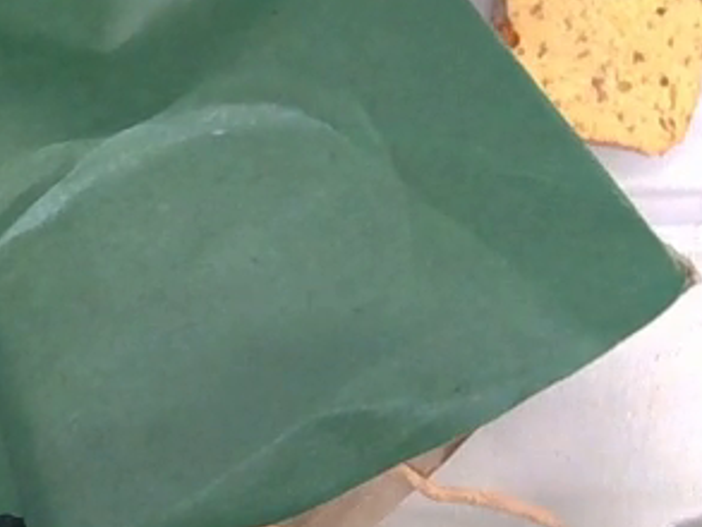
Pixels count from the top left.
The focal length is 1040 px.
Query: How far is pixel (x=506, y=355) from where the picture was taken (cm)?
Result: I'd say 12.2 cm.
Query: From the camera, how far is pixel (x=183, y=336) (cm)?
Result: 12.7 cm or so.
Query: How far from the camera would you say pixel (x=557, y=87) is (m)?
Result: Depth: 0.374 m.
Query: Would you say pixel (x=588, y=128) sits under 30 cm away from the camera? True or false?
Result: False.
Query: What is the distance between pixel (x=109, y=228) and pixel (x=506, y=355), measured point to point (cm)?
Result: About 5.2 cm.
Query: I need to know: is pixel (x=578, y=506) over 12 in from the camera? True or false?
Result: True.
